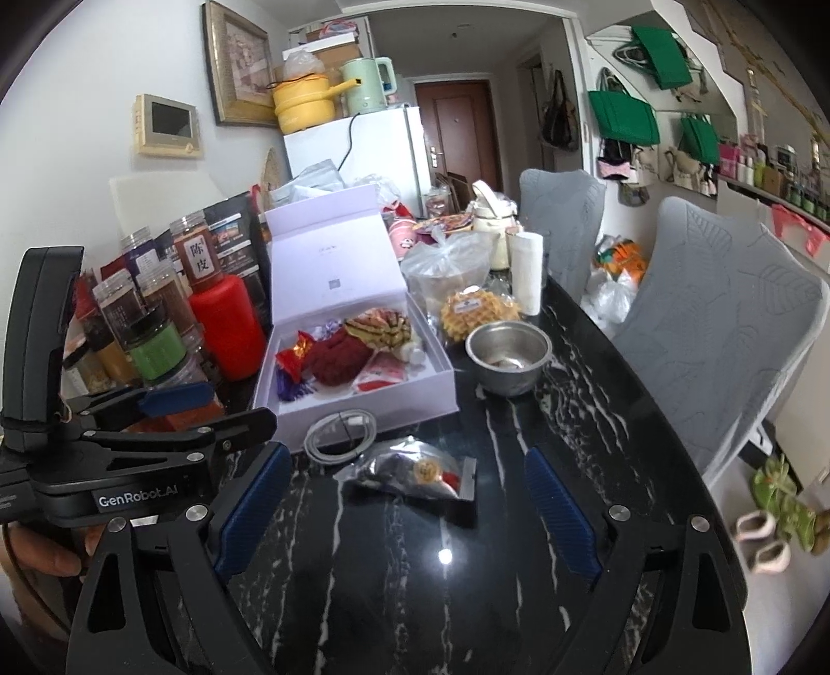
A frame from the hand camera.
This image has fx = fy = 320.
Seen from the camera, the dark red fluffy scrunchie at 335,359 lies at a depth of three hundred ninety-four millimetres.
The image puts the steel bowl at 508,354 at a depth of three hundred ninety-four millimetres.
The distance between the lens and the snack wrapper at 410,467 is two hundred fifty-six millimetres.
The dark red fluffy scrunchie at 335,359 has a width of sixty-nine millimetres.
